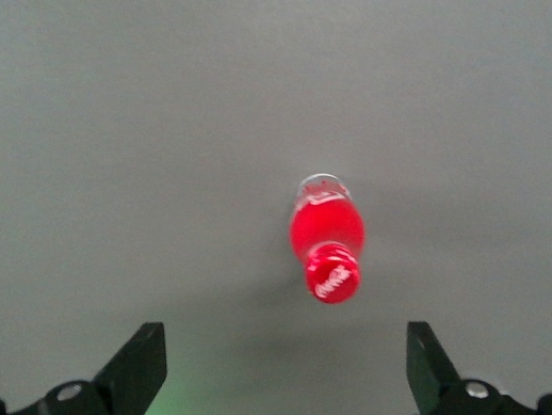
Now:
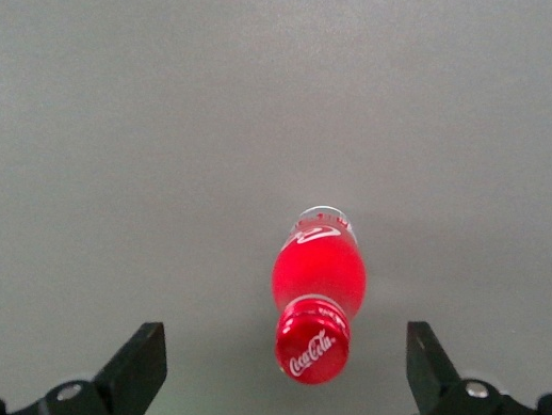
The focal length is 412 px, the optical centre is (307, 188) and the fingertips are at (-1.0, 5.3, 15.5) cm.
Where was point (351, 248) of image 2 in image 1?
[353, 209]
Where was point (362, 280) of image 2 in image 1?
[362, 235]
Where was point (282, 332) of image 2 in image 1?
[308, 269]
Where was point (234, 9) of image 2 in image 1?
out of view
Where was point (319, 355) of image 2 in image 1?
[337, 282]
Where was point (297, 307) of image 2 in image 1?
[319, 250]
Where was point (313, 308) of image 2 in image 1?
[332, 250]
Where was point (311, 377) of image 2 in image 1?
[331, 298]
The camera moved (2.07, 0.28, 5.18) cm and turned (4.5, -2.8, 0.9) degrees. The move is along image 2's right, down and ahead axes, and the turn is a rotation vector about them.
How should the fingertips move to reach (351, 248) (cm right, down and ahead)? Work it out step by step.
Match in image 1: (353, 209)
Lens distortion: small
Corrected for the turn = (353, 209) rotated by (-4.5, 2.8, -0.9) degrees = (375, 241)
Parallax in x = 375 - 351 = 24 px
Pixels from centre = 375 - 307 = 68 px
Depth = (focal length * move right - pixels from centre * move ahead) / parallax = (412 * 2.07 - 68 * 5.18) / 24 = (852.84 - 352.24) / 24 = 500.6 / 24 = 20.9 cm
Right of the camera = (x - centre x) * depth / focal length = (351 - 307) * 20.9 / 412 = 2.2 cm
Down from the camera = (y - centre y) * depth / focal length = (248 - 188) * 20.9 / 412 = 3.0 cm
Offset = (right, down, depth) - fingertips = (2.2, 3.0, 20.9) - (-1.0, 5.3, 15.5) = (3.2, -2.3, 5.4) cm
Would closing now pinch that exact spot? no
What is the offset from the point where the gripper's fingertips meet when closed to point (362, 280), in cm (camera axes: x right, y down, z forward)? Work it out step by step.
Match in image 1: (362, 235)
Lens distortion: small
Corrected for the turn = (362, 235) rotated by (-4.5, 2.8, -0.9) degrees = (384, 268)
Parallax in x = 384 - 362 = 22 px
Pixels from centre = 384 - 307 = 77 px
Depth = (focal length * move right - pixels from centre * move ahead) / parallax = (412 * 2.07 - 77 * 5.18) / 22 = (852.84 - 398.86) / 22 = 453.98 / 22 = 20.6 cm
Right of the camera = (x - centre x) * depth / focal length = (362 - 307) * 20.6 / 412 = 2.8 cm
Down from the camera = (y - centre y) * depth / focal length = (280 - 188) * 20.6 / 412 = 4.6 cm
Offset = (right, down, depth) - fingertips = (2.8, 4.6, 20.6) - (-1.0, 5.3, 15.5) = (3.8, -0.7, 5.1) cm
Would closing now pinch that exact spot? no
